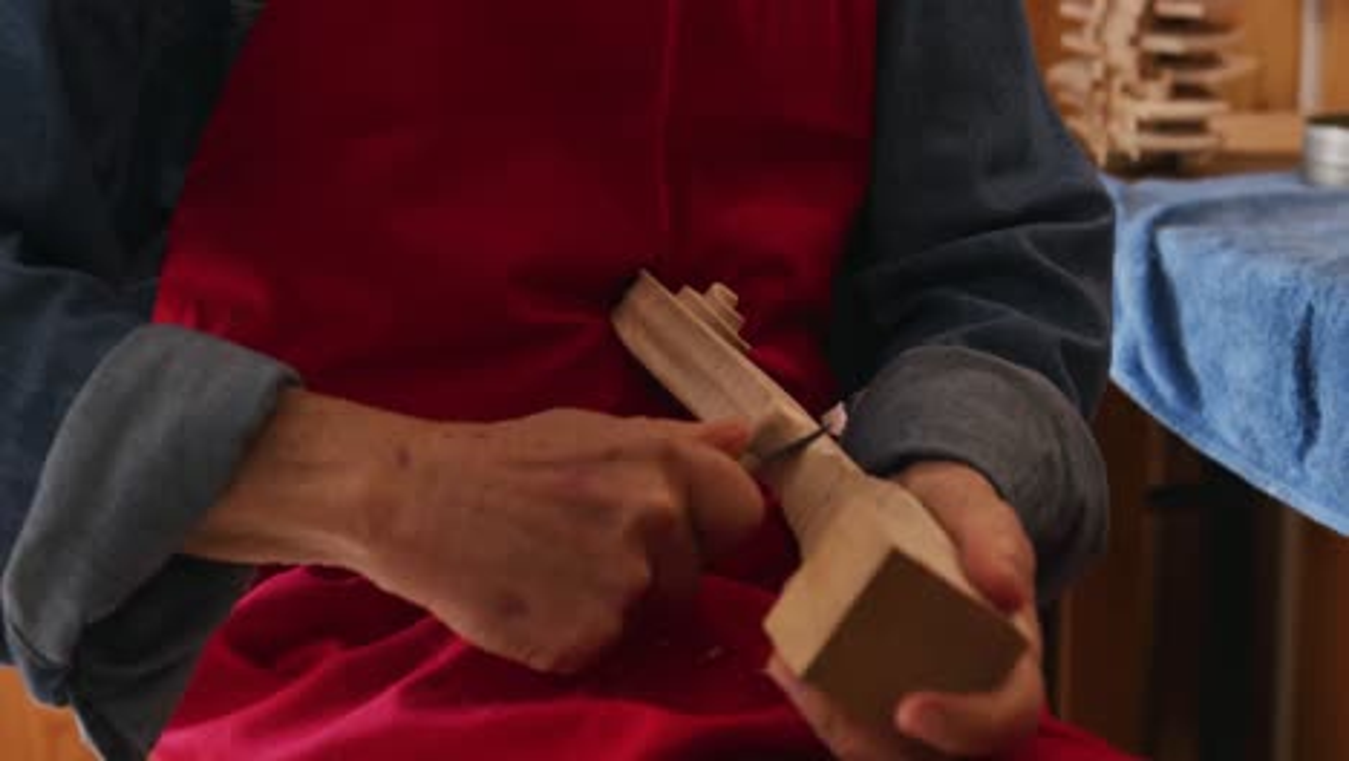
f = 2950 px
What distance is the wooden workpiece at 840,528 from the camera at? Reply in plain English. The z-distance from the camera to the wooden workpiece at 840,528 is 3.5 ft.
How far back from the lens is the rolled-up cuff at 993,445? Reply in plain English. The rolled-up cuff at 993,445 has a depth from the camera of 4.1 ft.
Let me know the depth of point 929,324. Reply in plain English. Point 929,324 appears at a camera distance of 4.5 ft.
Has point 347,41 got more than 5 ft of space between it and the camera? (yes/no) no
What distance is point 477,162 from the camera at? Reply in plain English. From the lens, point 477,162 is about 4.2 ft away.
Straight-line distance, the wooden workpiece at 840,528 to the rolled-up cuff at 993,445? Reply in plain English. The rolled-up cuff at 993,445 lies at a distance from the wooden workpiece at 840,528 of about 0.6 ft.
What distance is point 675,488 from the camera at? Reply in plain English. Point 675,488 lies at roughly 3.7 ft from the camera.
